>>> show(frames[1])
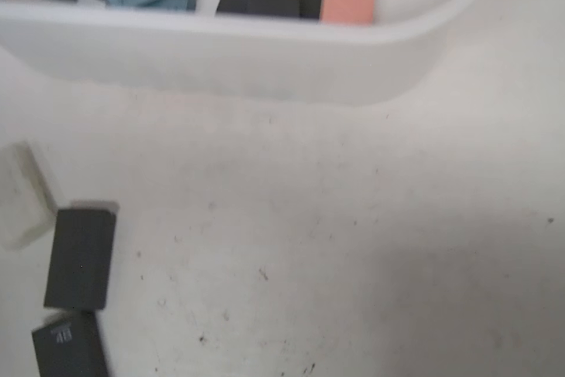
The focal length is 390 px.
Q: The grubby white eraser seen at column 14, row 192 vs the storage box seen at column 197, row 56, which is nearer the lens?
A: the storage box
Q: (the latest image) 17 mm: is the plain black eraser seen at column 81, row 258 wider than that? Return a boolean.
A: true
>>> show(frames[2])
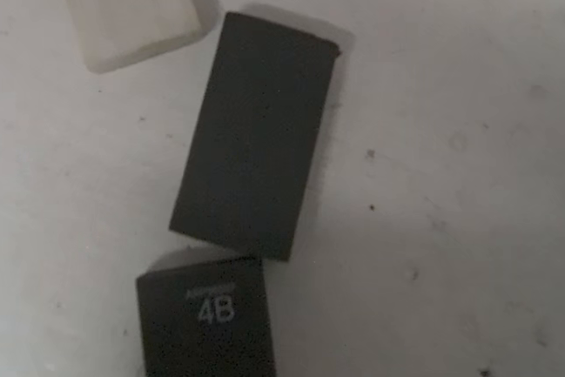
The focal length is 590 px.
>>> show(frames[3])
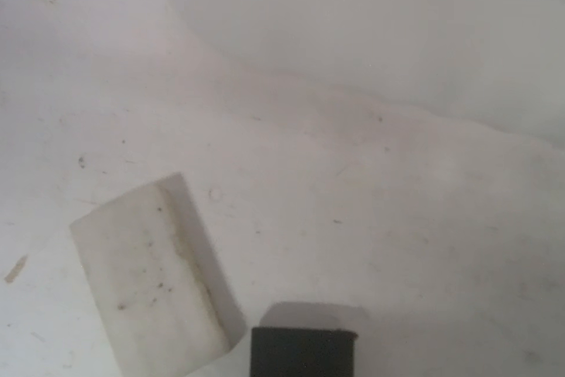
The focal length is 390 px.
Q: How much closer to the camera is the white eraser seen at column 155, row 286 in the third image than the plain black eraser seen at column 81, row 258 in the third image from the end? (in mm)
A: 87 mm
